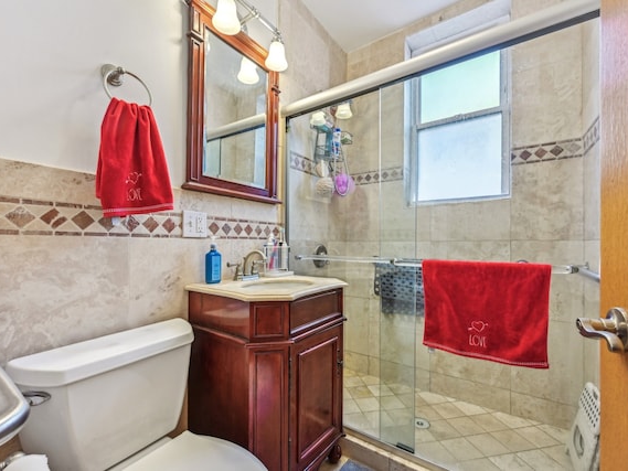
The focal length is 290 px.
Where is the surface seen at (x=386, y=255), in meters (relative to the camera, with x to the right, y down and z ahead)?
(0.47, 0.13, 1.90)

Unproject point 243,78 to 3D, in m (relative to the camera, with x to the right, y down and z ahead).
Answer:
(-0.38, -0.85, 1.55)

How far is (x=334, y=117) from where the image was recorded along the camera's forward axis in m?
2.15

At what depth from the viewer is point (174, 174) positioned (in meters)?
1.23

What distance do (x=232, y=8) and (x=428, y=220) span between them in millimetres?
1678

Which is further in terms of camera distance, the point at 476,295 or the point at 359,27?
the point at 359,27

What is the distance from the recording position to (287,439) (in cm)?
109

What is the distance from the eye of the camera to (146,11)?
112 cm

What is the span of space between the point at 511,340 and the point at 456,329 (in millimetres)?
200

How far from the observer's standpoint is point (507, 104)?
1.90 metres

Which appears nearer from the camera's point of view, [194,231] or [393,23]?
[194,231]

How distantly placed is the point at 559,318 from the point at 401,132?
148 cm

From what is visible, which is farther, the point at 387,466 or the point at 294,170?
the point at 294,170

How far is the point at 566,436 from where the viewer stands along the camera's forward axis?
1.60 meters

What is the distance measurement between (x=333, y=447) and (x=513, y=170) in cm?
190

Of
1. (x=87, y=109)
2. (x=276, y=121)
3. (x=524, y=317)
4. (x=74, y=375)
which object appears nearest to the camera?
(x=74, y=375)

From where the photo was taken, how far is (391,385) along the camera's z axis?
1.73m

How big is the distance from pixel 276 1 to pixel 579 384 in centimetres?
281

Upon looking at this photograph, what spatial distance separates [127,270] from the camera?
105 centimetres

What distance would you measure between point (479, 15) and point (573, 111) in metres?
0.96

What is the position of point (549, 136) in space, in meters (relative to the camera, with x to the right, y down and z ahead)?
(1.39, -0.59, 1.75)

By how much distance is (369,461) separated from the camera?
143 centimetres

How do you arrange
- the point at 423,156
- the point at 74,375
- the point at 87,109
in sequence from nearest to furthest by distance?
the point at 74,375 < the point at 87,109 < the point at 423,156
